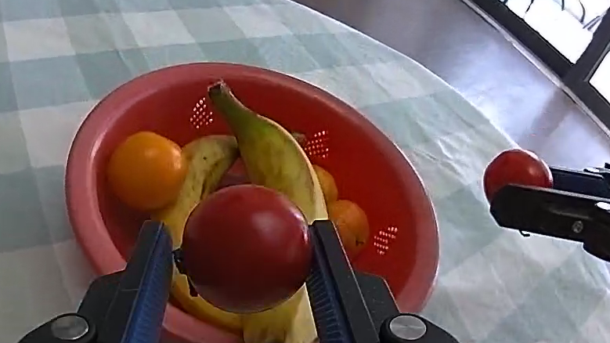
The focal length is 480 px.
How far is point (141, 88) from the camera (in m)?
0.271
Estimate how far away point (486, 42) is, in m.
1.925
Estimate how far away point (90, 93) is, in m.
0.337
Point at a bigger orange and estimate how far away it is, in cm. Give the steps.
Location: (144, 167)
Edge pixels: (112, 154), (180, 188)
Size in pixels = √((180 − 112)² + (188 − 154)²) = 76 px
Actual size ≈ 3.8 cm
Depth = focal length × actual size ÷ size in pixels = 480 × 3.8 ÷ 76 = 24.0 cm
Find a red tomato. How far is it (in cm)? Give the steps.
Location: (244, 241)
Edge pixels: (192, 284), (300, 213)
Size in pixels = √((300 − 192)² + (284 − 213)²) = 129 px
Actual size ≈ 3.0 cm
Depth = focal length × actual size ÷ size in pixels = 480 × 3.0 ÷ 129 = 11.2 cm
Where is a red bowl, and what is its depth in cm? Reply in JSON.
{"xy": [166, 100], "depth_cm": 28.4}
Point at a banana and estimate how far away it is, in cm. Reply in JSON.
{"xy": [275, 337], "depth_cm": 14.8}
